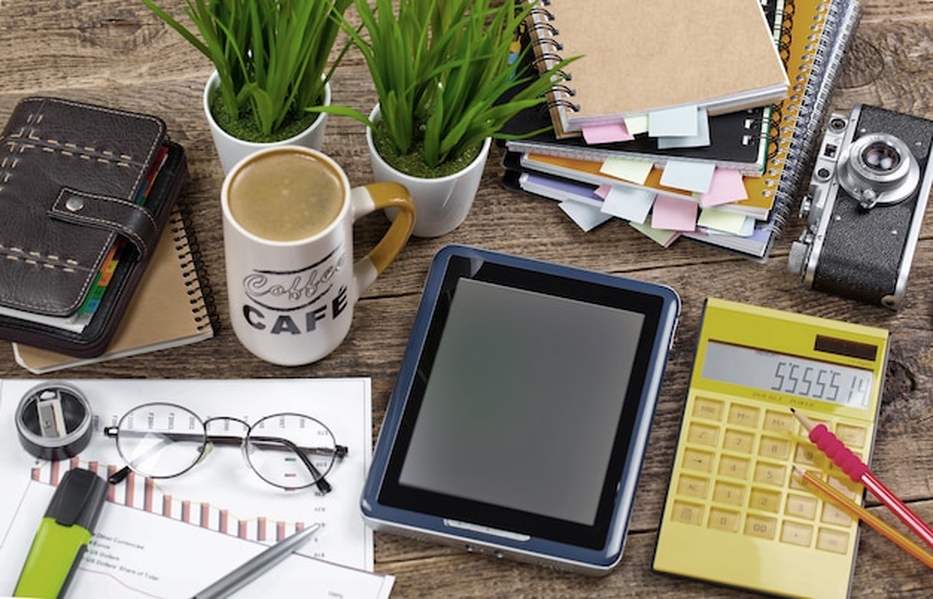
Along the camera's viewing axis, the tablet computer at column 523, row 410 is 118.1 cm out.
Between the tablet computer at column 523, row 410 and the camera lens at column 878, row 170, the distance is 27.1 cm.
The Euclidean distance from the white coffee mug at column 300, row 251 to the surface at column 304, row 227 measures 1.7 cm.
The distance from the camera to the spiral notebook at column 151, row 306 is 121.7 cm.
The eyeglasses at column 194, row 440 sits 118.8 cm from the camera.
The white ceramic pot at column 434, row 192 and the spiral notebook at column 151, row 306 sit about 18.7 cm from each other.
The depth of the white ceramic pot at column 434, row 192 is 121.3 cm.
